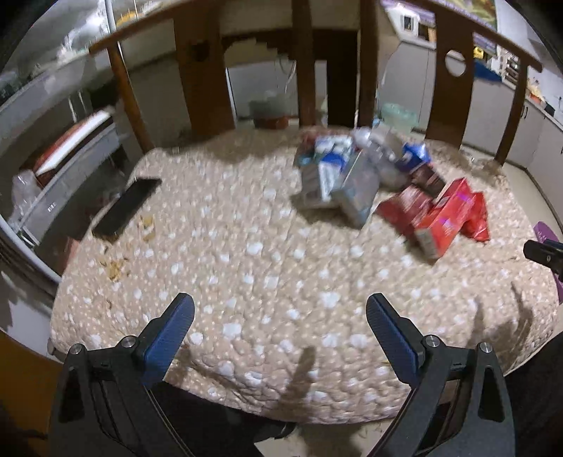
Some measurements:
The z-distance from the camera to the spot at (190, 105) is 14 in.
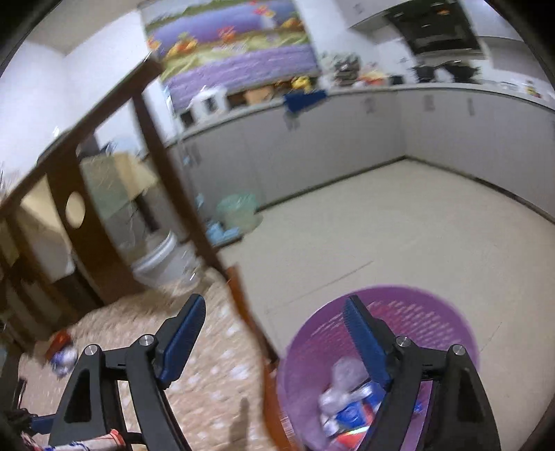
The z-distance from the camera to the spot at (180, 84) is 55 in.
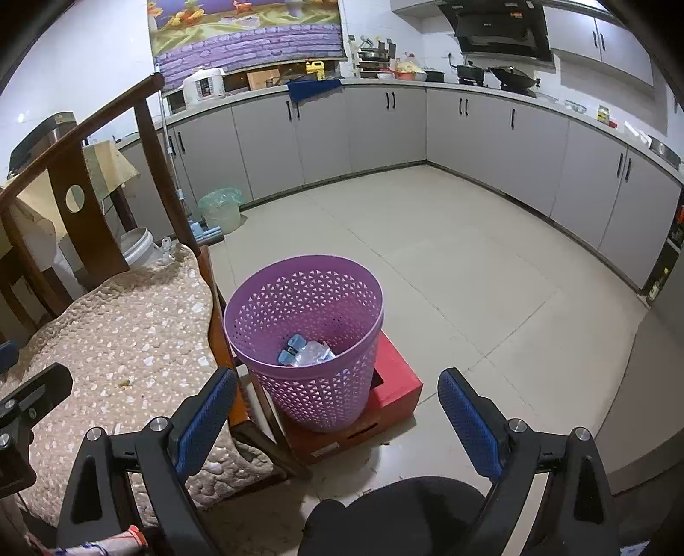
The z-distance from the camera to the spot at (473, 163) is 64 in.
